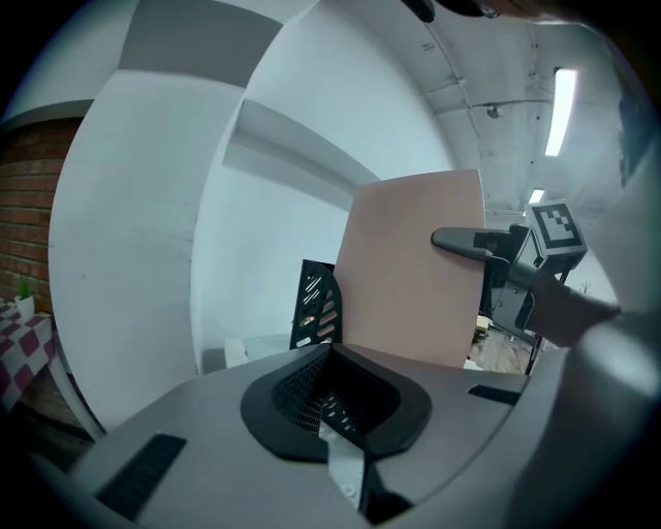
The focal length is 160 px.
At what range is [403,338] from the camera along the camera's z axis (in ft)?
0.623

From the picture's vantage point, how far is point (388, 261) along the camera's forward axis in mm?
232

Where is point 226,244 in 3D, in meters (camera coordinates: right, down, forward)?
(-0.339, -0.070, 0.451)

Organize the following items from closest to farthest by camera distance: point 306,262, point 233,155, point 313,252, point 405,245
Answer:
point 405,245, point 306,262, point 233,155, point 313,252

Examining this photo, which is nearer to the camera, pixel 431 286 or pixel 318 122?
pixel 431 286

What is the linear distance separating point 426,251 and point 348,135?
1.888ft

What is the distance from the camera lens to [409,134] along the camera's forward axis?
816 mm

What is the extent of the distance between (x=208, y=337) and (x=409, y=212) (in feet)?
2.243

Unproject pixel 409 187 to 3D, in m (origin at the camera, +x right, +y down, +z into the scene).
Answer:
(0.135, -0.135, 0.234)

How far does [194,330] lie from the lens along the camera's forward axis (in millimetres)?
289

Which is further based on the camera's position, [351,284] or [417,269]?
[351,284]

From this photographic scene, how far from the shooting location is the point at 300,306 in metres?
0.307

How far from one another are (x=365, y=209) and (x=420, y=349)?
0.820 feet

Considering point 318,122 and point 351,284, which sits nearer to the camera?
point 351,284

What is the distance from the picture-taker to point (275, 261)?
56.6 centimetres

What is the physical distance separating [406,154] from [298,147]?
2.308ft

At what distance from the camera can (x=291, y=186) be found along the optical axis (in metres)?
0.563

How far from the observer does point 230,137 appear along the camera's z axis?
0.387m

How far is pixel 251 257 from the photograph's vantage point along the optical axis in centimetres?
50.9

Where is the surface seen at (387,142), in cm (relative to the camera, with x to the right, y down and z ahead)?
(30.0, -65.0, 66.3)

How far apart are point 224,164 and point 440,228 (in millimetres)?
613

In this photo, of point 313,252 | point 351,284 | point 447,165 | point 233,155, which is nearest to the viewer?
point 351,284

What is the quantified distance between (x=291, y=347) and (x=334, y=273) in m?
0.191
